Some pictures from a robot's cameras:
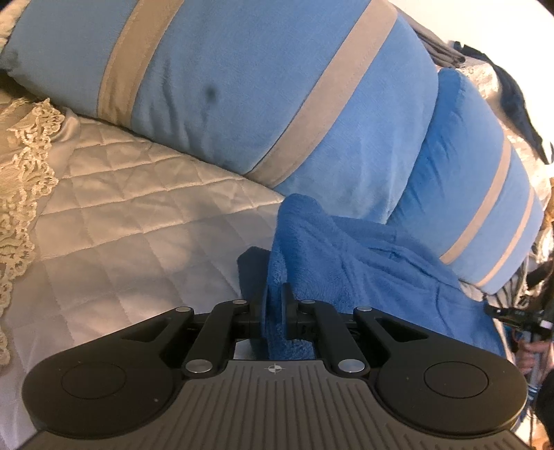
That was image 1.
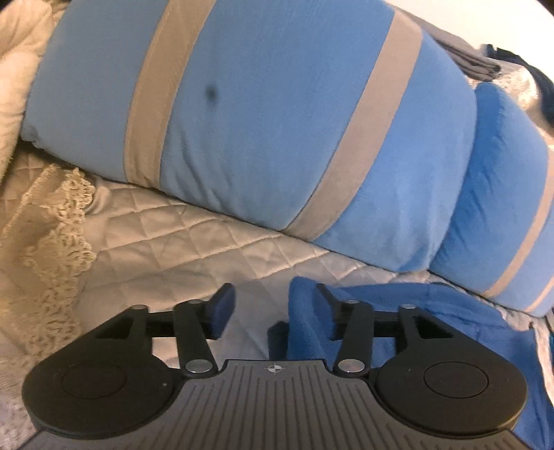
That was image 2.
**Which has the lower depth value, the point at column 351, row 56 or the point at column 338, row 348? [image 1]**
Should be the point at column 338, row 348.

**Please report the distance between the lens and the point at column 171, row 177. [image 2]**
I'd say 0.236 m.

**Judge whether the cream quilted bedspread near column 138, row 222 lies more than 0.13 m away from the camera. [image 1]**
Yes

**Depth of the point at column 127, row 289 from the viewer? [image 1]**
Around 0.150 m.

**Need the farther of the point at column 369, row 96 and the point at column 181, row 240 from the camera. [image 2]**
The point at column 181, row 240, it's more distant.

